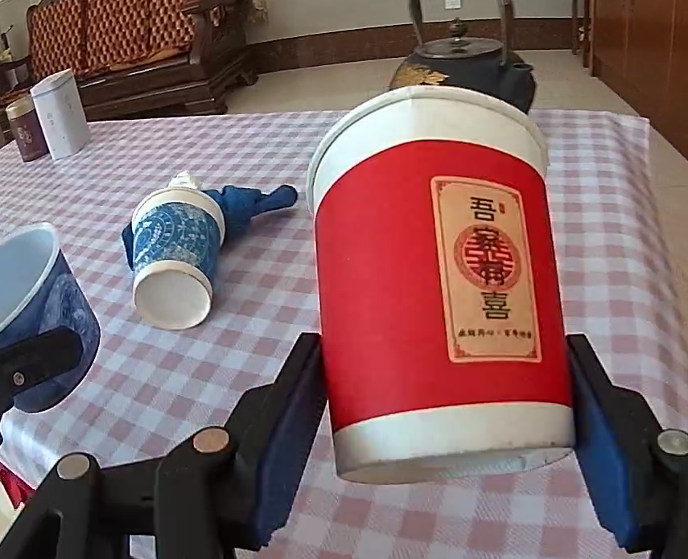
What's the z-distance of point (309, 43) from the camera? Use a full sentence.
Point (309, 43) lies at roughly 254.6 centimetres from the camera.
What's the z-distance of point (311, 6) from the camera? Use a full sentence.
Point (311, 6) lies at roughly 241.0 centimetres from the camera.
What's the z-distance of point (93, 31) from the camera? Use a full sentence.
Point (93, 31) lies at roughly 243.8 centimetres from the camera.
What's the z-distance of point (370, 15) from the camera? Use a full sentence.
Point (370, 15) lies at roughly 240.2 centimetres from the camera.
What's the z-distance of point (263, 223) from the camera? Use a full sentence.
Point (263, 223) lies at roughly 41.5 centimetres from the camera.
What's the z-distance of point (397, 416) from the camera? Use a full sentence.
Point (397, 416) lies at roughly 8.4 centimetres from the camera.
